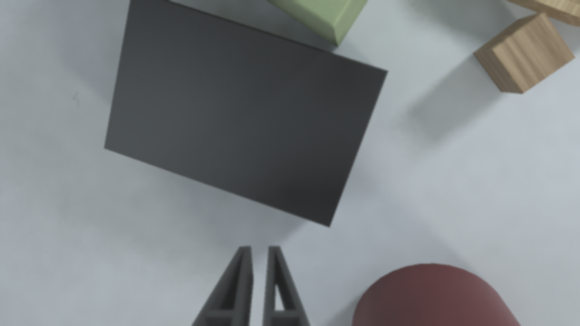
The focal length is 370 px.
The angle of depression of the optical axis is 74°.
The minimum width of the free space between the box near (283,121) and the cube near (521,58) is 39 mm.
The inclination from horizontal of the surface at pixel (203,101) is 0°.
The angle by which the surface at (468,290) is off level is 90°.
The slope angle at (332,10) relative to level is 0°.
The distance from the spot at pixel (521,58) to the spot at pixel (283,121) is 91 mm.
